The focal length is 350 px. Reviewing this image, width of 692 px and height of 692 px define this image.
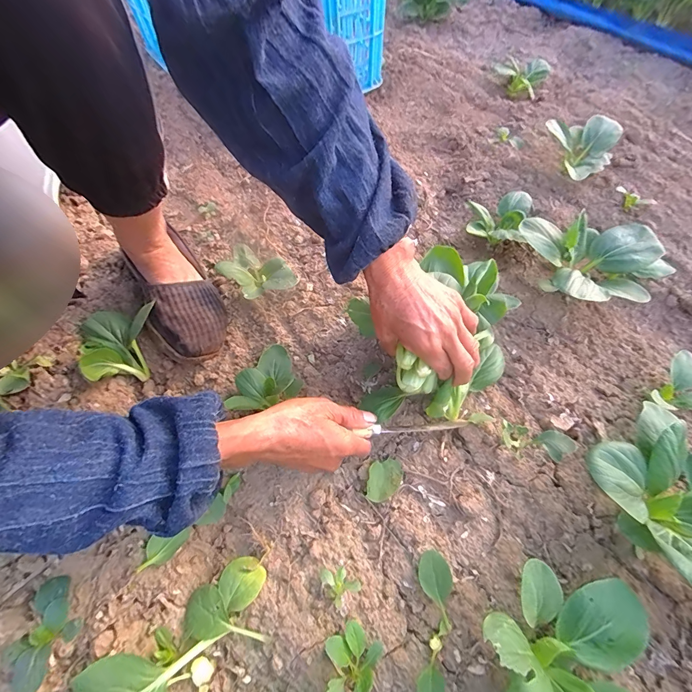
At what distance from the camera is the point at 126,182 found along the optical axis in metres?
0.298

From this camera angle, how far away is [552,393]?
436 mm

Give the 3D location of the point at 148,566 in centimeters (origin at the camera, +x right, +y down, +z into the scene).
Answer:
(-18.7, 20.9, 33.5)

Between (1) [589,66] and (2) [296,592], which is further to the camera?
(1) [589,66]

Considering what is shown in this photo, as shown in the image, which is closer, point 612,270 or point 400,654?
point 400,654

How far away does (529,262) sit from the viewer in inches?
21.93

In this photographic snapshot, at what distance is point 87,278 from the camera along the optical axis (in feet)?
1.727

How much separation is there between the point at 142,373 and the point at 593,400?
0.570 metres

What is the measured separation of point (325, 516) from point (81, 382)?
1.080 ft

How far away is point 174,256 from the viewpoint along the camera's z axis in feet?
1.543

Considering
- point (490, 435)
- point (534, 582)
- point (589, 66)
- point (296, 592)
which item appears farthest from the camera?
point (589, 66)

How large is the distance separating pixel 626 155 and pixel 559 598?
0.748 metres

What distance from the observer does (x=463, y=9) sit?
1.073 meters

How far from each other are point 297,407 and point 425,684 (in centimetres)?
24.3

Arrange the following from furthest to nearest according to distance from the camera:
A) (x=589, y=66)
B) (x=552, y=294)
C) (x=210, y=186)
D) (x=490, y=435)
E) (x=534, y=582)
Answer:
1. (x=589, y=66)
2. (x=210, y=186)
3. (x=552, y=294)
4. (x=490, y=435)
5. (x=534, y=582)

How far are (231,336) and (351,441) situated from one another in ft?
0.799

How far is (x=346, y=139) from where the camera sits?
280mm

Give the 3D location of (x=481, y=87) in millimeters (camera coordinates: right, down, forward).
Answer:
(316, -605, 829)

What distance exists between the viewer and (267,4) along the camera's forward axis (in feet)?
0.725

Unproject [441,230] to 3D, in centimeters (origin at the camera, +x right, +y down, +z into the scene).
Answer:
(16.7, -20.3, 61.9)

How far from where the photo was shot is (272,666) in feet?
1.026

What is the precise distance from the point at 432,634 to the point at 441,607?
0.024 metres

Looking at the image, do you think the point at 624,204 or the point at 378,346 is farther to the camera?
the point at 624,204
